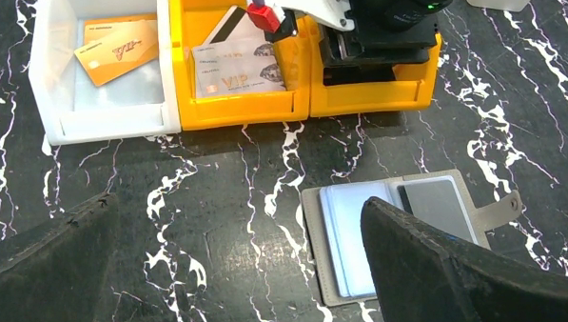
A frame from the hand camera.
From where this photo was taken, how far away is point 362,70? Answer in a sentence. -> Looking through the camera, point 362,70 is about 40.9 cm away.
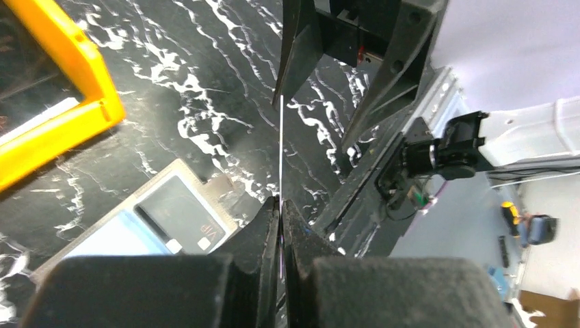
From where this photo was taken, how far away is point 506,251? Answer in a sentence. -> Looking through the camera, point 506,251 is about 73.1 cm away.
